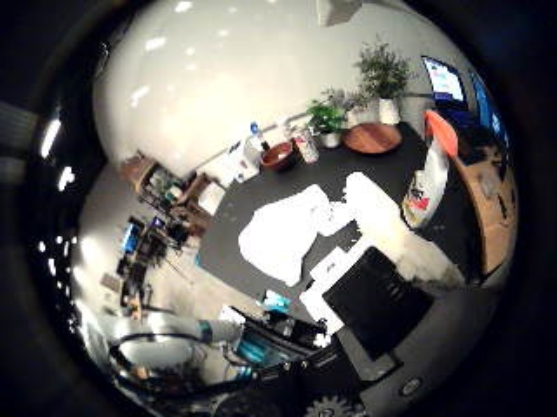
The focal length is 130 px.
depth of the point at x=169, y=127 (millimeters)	986
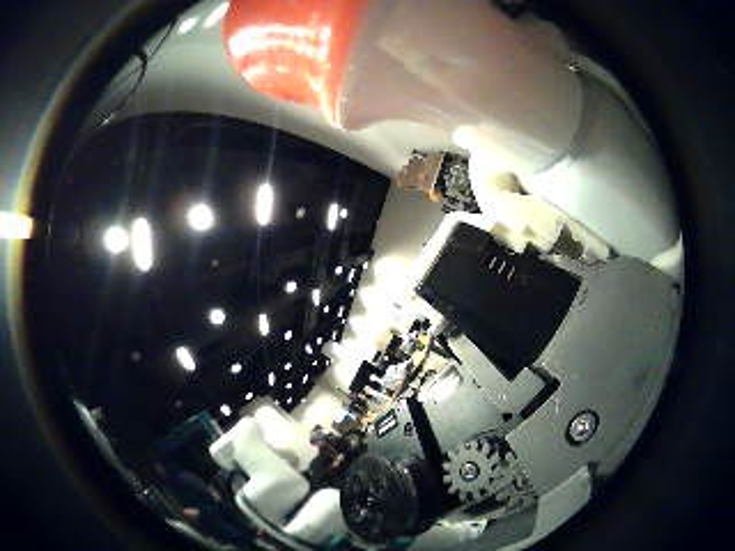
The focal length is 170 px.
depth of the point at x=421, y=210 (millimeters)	5502
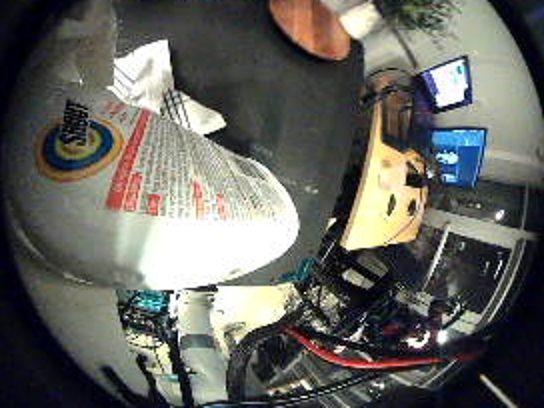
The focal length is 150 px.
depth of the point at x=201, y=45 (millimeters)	163
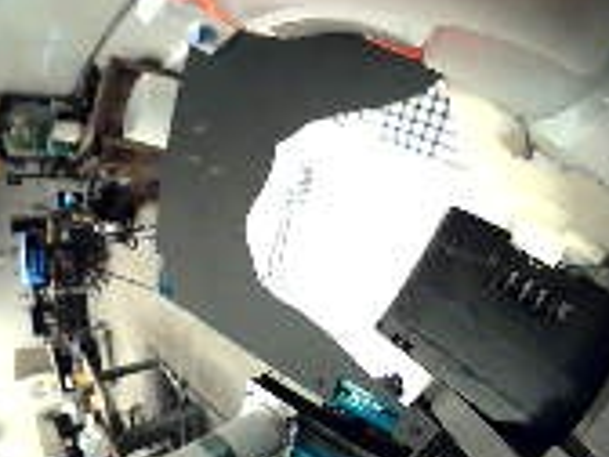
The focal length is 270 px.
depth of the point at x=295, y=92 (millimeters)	398
